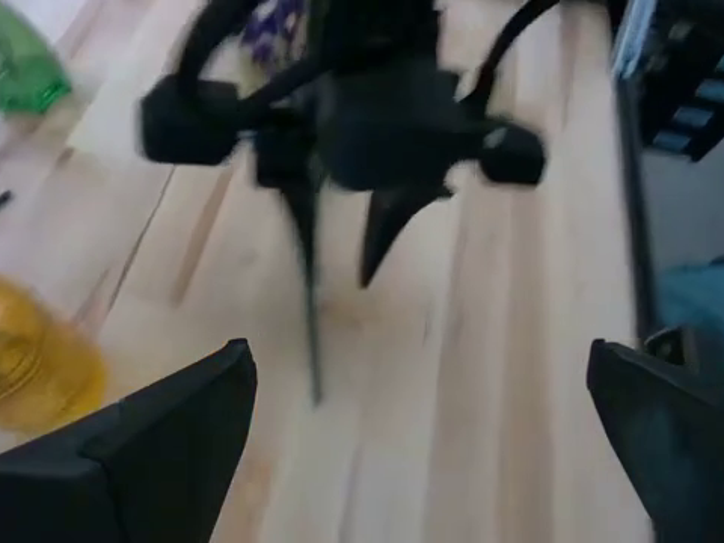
farthest of the spot at (x=607, y=367) and the spot at (x=141, y=248): the spot at (x=141, y=248)
camera-to-spot at (x=119, y=130) distance: 0.394 metres
the spot at (x=647, y=131) to the spot at (x=119, y=130) straight line: 0.639 metres
farther-by the spot at (x=647, y=131) vs the spot at (x=552, y=478): 0.351 metres
the spot at (x=141, y=248) ↔ the spot at (x=607, y=367) distance: 0.326 metres
